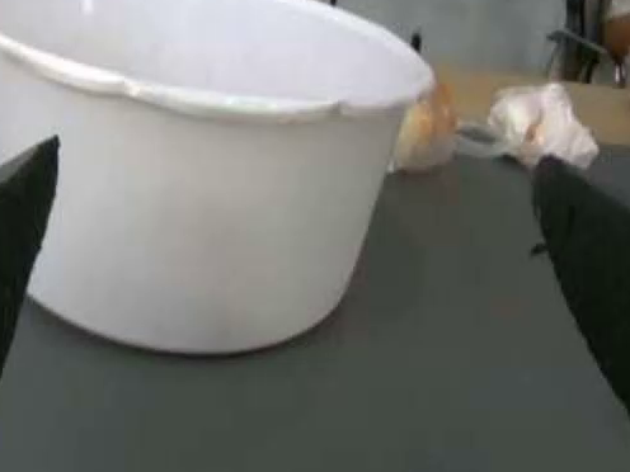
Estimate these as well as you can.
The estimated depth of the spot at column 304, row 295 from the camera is 259 millimetres.
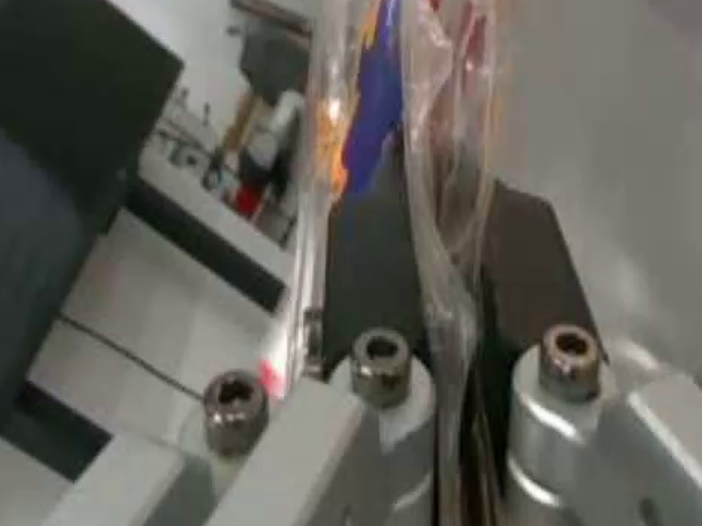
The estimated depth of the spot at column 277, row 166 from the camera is 2124 millimetres.
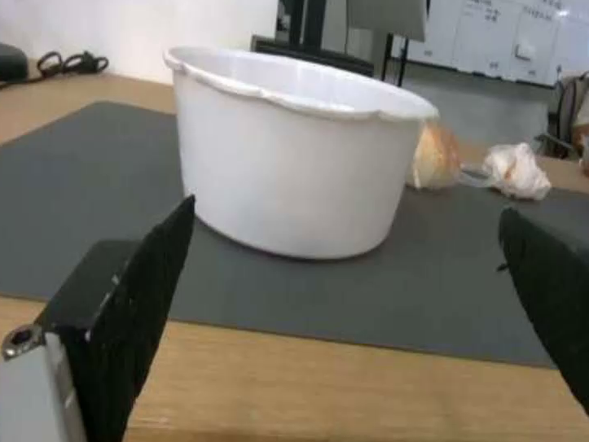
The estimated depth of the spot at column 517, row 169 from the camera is 499 millimetres.
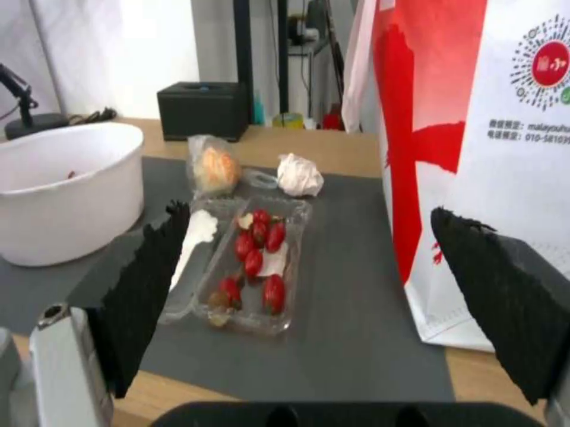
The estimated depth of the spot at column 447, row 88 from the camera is 237 millimetres.
